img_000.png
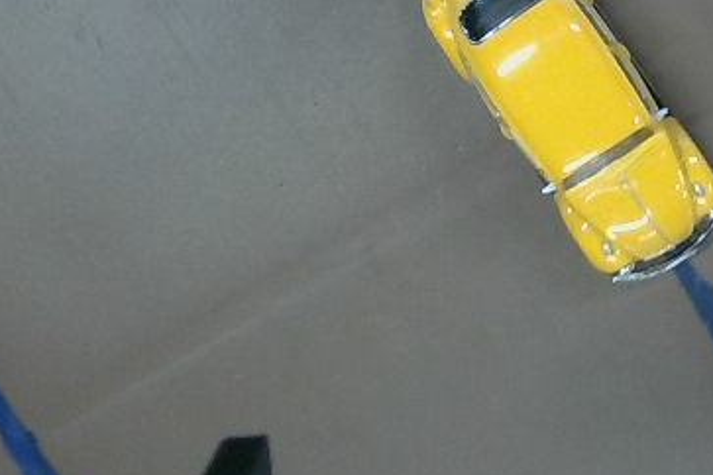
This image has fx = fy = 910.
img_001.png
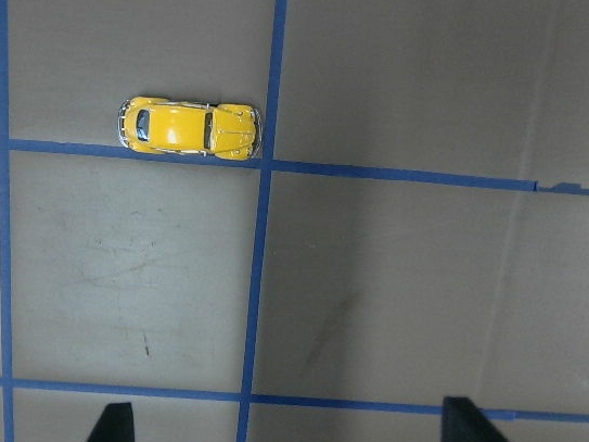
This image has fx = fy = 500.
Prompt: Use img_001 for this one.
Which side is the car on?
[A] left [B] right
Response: A

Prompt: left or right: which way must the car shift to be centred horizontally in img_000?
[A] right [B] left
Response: B

